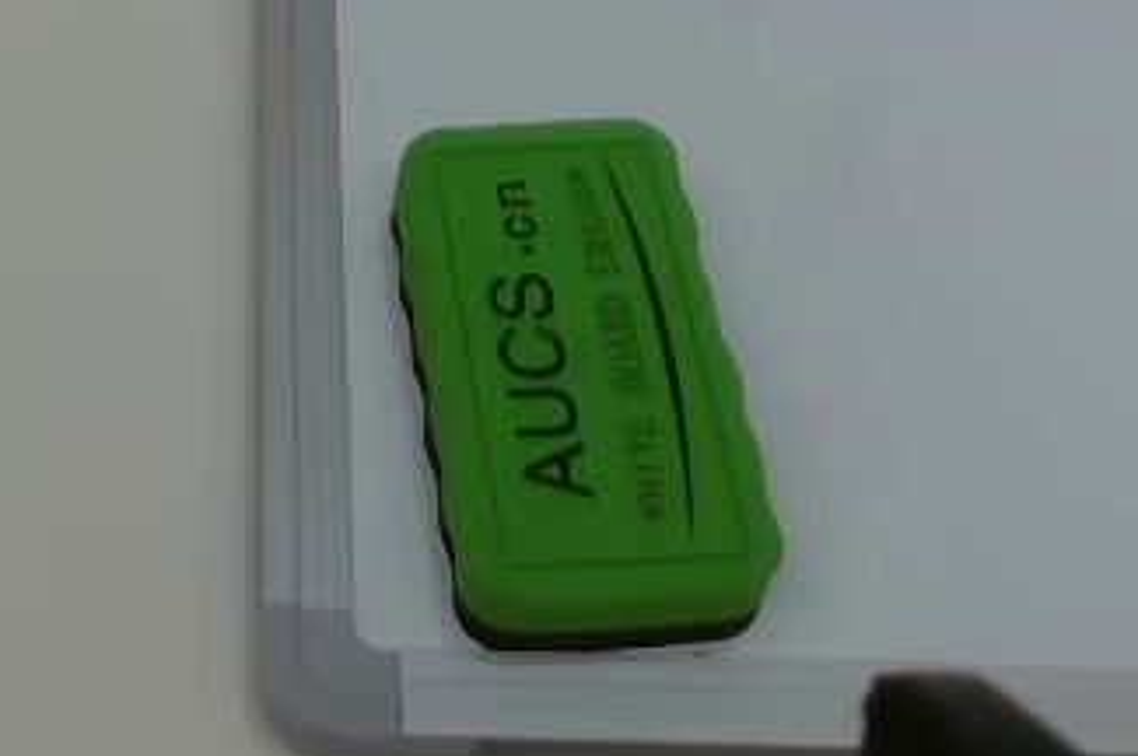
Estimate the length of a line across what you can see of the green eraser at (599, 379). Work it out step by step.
Real size ≈ 5.6 cm
Edge pixels: (429, 410), (729, 357)
Size in pixels = sqrt((729 - 429)^2 + (410 - 357)^2) = 305 px
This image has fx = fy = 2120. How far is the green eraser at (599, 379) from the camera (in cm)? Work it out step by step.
Depth = focal length * real size / size in pixels = 2120 * 5.6 / 305 = 38.9 cm
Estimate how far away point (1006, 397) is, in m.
0.412
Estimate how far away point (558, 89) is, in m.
0.451
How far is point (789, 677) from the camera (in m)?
0.371
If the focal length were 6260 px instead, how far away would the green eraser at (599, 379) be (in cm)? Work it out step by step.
Depth = focal length * real size / size in pixels = 6260 * 5.6 / 305 = 114.9 cm
